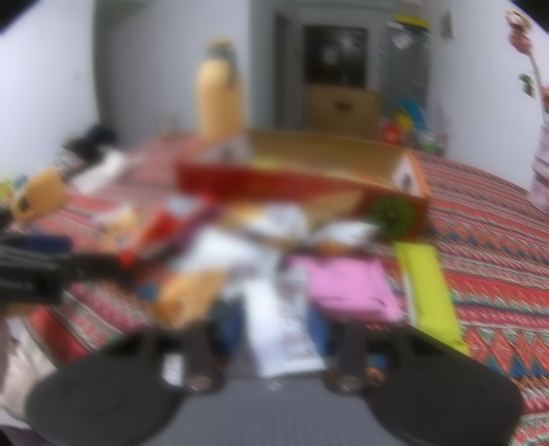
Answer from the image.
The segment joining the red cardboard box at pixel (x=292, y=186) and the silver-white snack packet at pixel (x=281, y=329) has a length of 19.3 centimeters.
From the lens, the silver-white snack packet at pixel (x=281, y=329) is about 12.2 centimeters away.
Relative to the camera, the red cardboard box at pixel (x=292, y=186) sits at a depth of 28.1 centimeters.
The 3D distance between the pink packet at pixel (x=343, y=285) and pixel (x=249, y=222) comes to 10.7 centimeters.
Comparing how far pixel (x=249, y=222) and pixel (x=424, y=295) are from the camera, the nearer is pixel (x=424, y=295).
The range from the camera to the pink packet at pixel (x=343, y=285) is 20.4 centimeters.
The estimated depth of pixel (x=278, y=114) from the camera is 347.3 centimeters.
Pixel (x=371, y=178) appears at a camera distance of 44.4 centimeters.
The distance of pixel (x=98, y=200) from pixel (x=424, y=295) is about 52.4 centimeters.
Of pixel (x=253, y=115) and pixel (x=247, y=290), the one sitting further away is pixel (x=253, y=115).
